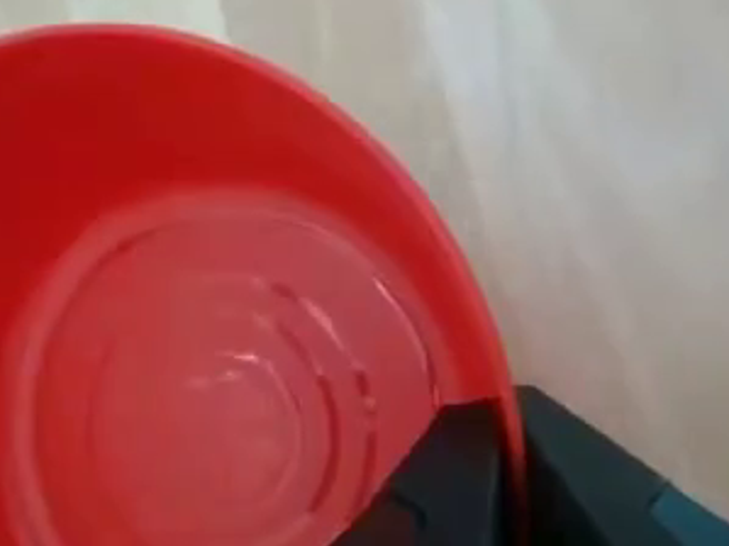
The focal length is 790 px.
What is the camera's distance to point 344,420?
129 millimetres

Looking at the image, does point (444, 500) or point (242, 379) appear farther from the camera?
point (242, 379)

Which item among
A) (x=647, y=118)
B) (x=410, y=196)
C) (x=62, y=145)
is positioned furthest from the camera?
(x=647, y=118)

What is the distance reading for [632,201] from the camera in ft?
0.480

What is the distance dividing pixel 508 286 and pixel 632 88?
0.149 ft

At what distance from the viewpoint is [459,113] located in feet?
0.542

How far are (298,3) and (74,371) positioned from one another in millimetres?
101

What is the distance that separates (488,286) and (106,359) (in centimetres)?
7.2

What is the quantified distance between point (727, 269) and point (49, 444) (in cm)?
12.3

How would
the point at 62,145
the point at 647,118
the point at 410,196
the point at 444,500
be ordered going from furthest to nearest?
the point at 647,118
the point at 62,145
the point at 410,196
the point at 444,500

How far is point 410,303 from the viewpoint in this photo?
0.126 meters

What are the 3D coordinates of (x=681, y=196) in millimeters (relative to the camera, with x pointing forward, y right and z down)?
(143, 59, -14)

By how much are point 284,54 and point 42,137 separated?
0.253 ft

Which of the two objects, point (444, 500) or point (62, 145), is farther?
point (62, 145)

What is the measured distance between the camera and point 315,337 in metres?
0.131

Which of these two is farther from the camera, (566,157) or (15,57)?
(566,157)

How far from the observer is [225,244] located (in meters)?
0.134

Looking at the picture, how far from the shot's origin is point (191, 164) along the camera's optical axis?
12.9cm

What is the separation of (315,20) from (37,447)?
0.110 m

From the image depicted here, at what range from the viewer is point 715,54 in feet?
0.474

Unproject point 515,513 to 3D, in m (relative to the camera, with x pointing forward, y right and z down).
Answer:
(0.086, 0.017, 0.027)

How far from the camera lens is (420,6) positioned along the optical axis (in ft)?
0.571

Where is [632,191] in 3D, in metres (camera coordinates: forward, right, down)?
(0.147, 0.051, -0.016)
